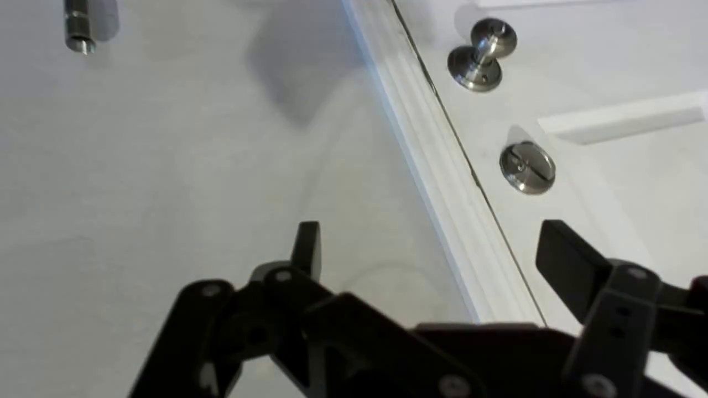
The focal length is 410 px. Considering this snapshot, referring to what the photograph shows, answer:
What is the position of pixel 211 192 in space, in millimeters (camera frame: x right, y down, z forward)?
(-124, -7, 346)

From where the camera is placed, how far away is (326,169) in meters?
0.377

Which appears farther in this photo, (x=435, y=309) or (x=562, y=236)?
(x=435, y=309)

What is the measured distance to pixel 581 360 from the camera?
7.5cm

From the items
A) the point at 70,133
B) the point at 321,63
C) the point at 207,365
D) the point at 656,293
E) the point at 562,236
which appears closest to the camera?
the point at 207,365

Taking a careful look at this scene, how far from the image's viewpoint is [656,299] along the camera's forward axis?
0.348 feet

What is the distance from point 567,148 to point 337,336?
18.26 inches

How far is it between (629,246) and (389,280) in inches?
10.91

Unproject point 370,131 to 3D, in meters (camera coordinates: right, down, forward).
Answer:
(0.013, -0.069, 0.405)

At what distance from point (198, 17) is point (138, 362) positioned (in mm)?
328

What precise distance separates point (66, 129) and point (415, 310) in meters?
0.329

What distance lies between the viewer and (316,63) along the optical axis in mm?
426

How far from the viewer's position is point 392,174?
1.279 feet

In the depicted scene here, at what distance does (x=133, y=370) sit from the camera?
0.284 meters

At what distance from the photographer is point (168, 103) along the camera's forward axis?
1.217ft

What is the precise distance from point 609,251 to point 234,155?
1.275ft

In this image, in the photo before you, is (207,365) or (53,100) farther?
(53,100)

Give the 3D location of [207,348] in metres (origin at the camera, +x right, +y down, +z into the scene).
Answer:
(-0.032, 0.032, 0.088)

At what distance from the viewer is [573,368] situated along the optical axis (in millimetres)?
74

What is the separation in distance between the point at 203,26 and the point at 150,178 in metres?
0.176

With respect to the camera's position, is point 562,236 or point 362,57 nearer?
point 562,236

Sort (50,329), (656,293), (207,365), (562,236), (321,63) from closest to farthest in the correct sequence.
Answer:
(207,365), (656,293), (562,236), (50,329), (321,63)

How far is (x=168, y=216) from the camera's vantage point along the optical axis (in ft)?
1.084
